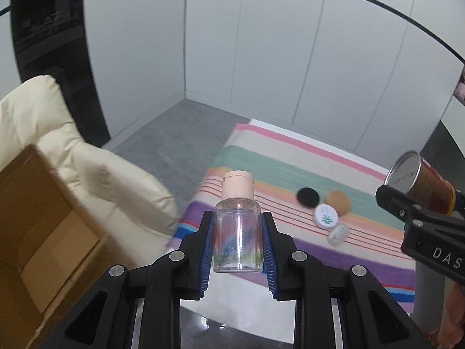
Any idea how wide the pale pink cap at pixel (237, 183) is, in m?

0.019 m.

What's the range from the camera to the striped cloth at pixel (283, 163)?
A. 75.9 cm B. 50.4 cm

B

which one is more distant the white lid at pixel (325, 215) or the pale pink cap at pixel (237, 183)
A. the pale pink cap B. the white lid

B

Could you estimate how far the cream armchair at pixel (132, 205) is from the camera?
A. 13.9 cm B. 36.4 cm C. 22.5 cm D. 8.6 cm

B

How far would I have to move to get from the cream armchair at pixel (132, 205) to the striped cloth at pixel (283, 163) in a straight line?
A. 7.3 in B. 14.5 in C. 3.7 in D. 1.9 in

B

